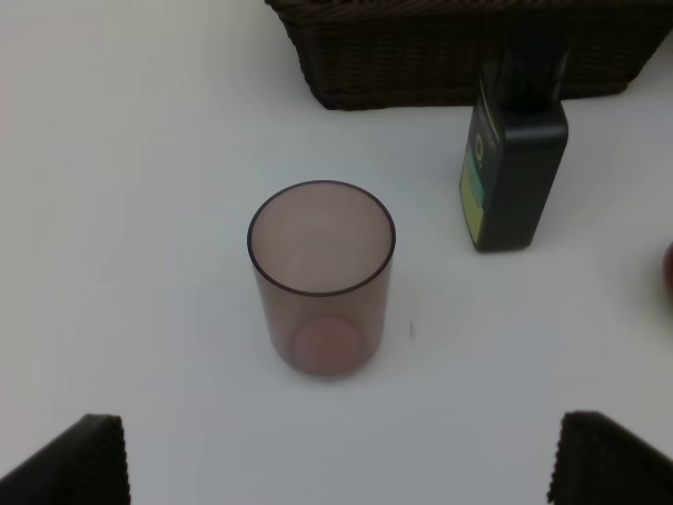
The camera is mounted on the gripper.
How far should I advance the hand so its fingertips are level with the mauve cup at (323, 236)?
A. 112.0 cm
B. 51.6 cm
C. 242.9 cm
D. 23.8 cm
D
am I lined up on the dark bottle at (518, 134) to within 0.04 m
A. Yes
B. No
B
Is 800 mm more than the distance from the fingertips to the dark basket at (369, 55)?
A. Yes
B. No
A
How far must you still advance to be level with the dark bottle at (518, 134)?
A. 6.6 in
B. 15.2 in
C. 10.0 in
C
